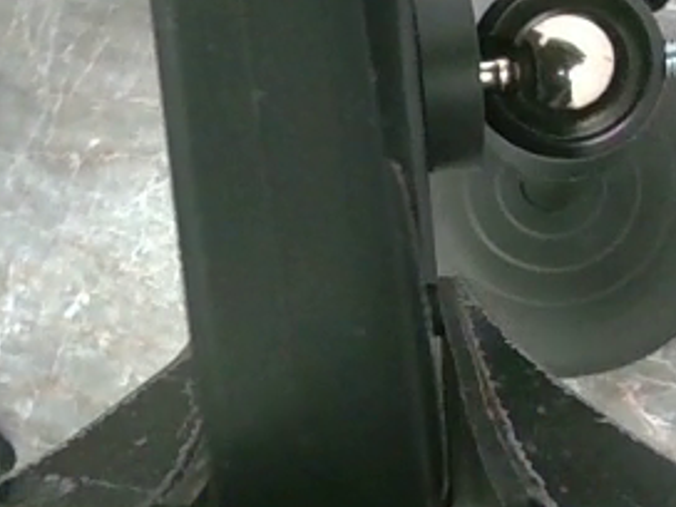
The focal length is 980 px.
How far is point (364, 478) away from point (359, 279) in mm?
15

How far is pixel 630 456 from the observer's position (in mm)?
83

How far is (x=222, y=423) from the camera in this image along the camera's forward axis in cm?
7.5

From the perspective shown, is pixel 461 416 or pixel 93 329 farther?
pixel 93 329

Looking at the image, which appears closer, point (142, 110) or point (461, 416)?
point (461, 416)

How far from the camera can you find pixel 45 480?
0.260 ft

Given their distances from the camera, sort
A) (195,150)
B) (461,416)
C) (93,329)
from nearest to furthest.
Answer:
(195,150), (461,416), (93,329)

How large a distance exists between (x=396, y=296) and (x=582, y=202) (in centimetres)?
21.8

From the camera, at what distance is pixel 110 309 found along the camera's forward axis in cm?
34.4

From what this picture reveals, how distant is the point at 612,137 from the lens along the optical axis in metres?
0.153

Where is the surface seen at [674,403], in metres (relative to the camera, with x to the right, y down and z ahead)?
(0.099, 0.044, 0.288)

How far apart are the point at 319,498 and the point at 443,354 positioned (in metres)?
0.043

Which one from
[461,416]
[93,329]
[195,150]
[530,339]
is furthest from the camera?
[93,329]

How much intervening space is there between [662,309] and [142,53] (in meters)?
0.204

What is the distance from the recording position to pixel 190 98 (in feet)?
0.238

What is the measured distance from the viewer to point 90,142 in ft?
1.174

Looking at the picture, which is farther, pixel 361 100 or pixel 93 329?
pixel 93 329

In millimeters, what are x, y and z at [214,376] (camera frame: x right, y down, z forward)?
(-9, 9, 75)

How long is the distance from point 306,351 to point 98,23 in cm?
31.8

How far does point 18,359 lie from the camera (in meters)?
0.351

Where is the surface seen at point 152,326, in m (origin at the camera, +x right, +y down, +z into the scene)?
(-0.063, 0.025, 0.339)

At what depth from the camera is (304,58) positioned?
2.89 inches

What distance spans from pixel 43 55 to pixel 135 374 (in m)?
0.128
